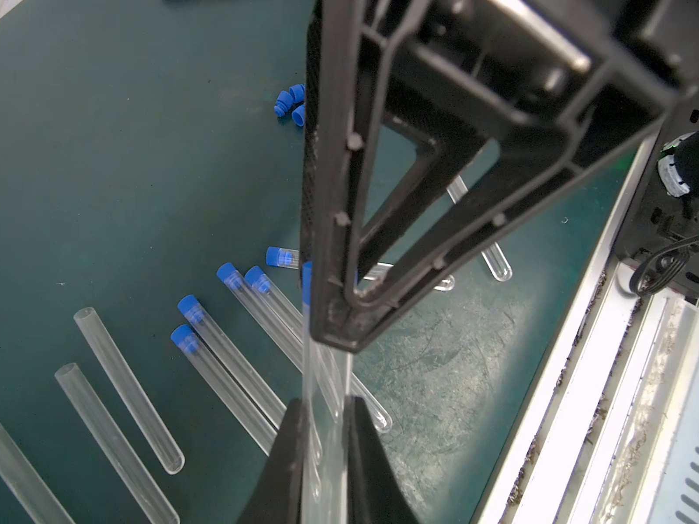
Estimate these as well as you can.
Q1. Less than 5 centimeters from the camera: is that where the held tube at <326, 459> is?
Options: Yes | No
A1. No

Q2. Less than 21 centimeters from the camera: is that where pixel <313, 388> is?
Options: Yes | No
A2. Yes

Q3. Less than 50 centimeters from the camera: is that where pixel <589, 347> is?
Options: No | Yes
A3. Yes

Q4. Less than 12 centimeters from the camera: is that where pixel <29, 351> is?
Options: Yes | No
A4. No

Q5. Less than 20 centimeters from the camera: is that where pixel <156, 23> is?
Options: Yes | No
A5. No

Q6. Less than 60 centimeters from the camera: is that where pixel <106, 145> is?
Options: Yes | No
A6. Yes

